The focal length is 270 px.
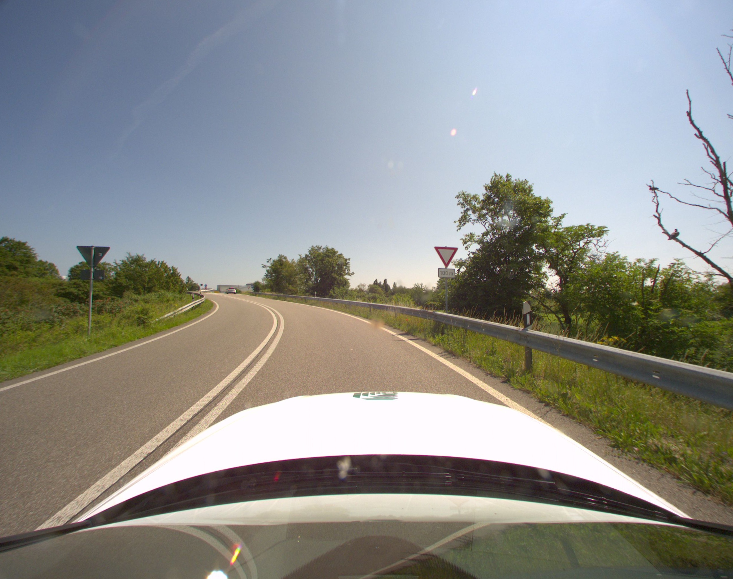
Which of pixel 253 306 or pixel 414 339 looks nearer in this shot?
pixel 414 339

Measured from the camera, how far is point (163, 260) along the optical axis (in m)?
32.5

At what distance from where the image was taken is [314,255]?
44670 millimetres

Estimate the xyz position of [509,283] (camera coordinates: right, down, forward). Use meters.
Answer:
(5.18, -0.17, 10.29)

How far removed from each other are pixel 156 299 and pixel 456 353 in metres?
28.1

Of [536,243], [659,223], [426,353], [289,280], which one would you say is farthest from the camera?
[289,280]

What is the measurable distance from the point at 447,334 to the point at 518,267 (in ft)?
13.1

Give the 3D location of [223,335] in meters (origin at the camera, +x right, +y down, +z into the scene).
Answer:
(-5.26, 1.66, 9.77)

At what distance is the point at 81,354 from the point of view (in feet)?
22.4

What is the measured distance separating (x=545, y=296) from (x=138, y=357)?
454 inches

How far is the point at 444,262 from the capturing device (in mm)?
9345

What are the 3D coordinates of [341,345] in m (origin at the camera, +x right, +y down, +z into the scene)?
(-0.83, 1.56, 7.53)

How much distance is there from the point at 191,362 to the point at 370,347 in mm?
4145

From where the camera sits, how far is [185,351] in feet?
23.8

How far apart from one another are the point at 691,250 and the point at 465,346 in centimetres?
519

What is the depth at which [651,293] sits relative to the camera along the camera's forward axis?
6484mm

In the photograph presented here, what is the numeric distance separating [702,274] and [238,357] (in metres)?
10.6

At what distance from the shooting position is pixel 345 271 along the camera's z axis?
3809 cm

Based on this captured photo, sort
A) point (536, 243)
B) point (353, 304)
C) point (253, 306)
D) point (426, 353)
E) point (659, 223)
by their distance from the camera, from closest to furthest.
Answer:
point (426, 353), point (659, 223), point (536, 243), point (353, 304), point (253, 306)

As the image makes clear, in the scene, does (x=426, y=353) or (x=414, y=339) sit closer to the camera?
(x=426, y=353)

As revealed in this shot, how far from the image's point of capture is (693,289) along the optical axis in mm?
5873

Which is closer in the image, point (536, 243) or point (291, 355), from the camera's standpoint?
point (291, 355)

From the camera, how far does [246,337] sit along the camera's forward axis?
907cm
